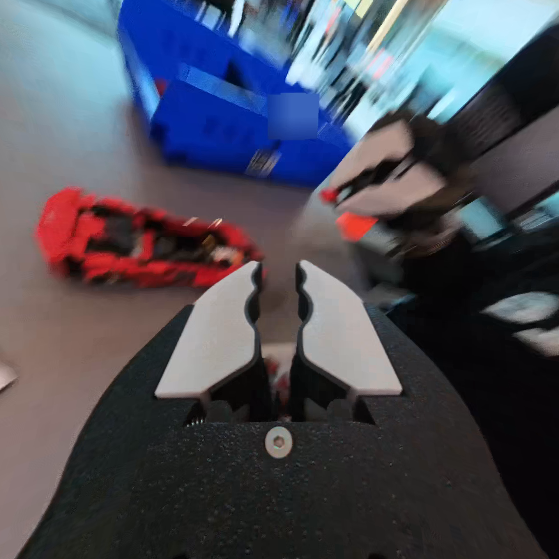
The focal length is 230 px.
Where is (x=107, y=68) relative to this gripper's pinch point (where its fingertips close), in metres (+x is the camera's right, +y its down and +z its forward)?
(-0.239, -0.284, 0.182)

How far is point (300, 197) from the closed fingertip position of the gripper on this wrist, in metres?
0.284

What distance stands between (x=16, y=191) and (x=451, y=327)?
17.29 inches

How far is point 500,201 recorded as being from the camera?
726 mm

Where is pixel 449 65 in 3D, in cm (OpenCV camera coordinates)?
(272.1, -341.8, 374.3)

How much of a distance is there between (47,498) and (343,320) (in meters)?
0.166

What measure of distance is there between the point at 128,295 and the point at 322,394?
0.171 m

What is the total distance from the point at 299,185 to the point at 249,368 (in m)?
0.390

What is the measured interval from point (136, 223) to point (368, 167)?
0.187 m

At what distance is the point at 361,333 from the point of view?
0.080 meters

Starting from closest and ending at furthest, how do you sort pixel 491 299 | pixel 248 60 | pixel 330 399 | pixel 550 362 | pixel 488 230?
pixel 330 399
pixel 550 362
pixel 491 299
pixel 248 60
pixel 488 230

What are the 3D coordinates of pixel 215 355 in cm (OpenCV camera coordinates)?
(-2.0, 2.4, 7.4)

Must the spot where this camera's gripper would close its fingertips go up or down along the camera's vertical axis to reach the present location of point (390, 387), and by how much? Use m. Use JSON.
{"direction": "down", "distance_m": 0.038}

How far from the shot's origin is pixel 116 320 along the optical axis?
167 mm

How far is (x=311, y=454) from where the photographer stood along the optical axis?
4.8 centimetres

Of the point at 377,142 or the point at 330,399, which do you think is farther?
the point at 377,142

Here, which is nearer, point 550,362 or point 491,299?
point 550,362

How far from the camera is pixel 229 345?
77 millimetres

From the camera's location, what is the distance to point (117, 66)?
1.118ft

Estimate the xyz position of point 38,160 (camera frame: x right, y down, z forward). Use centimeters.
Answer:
(-20.9, -10.3, 20.4)

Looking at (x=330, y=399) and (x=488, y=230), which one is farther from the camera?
(x=488, y=230)

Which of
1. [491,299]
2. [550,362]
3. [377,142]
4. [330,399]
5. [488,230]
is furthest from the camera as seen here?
[488,230]

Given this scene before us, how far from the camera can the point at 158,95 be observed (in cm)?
34.5

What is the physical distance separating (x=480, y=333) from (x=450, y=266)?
9.1 centimetres

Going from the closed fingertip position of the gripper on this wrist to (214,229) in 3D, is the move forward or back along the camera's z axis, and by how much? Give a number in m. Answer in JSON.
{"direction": "forward", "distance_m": 0.083}

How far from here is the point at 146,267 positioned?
17.1 centimetres

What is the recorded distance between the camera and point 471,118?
0.640ft
